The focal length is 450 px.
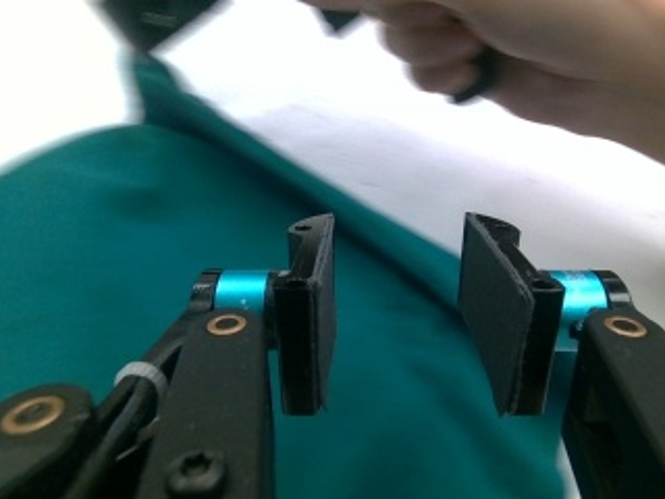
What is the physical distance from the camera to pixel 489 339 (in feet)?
0.31

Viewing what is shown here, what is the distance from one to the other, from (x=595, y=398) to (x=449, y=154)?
8.42 inches

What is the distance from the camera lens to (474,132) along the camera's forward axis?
28.6 cm

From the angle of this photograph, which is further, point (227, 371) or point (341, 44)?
point (341, 44)

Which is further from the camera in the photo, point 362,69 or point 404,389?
point 362,69

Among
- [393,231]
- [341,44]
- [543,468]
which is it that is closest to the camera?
[543,468]

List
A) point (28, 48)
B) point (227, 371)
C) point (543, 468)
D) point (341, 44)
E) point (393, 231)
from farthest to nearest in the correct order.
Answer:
1. point (341, 44)
2. point (28, 48)
3. point (393, 231)
4. point (543, 468)
5. point (227, 371)

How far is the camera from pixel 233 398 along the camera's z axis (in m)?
0.06

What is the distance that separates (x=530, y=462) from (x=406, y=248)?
0.324ft

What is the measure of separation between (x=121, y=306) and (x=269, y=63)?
19.8 cm

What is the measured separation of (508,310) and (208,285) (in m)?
0.06

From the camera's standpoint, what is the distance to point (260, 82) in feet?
0.97

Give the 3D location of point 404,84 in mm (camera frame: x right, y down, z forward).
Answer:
(50, -116, 313)

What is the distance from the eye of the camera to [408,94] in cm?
30.5

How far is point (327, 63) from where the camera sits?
0.32 meters

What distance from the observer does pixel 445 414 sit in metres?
0.17

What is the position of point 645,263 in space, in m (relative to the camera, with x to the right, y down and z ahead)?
(0.165, 0.007, 0.227)

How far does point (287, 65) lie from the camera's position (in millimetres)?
311

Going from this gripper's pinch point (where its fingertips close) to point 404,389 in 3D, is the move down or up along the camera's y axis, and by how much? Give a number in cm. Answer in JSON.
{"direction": "down", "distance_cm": 4.7}

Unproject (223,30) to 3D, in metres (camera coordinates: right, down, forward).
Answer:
(-0.079, -0.160, 0.333)

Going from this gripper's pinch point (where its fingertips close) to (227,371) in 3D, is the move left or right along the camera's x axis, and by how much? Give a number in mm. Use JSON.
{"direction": "left", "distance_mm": 31}

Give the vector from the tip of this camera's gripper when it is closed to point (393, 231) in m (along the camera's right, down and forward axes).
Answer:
(0.012, -0.016, 0.098)

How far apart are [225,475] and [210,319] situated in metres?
0.03

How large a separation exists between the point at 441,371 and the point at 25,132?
23.9 cm

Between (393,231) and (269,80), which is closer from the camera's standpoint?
(393,231)

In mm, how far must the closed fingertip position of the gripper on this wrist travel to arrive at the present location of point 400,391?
78

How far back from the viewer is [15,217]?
8.27 inches
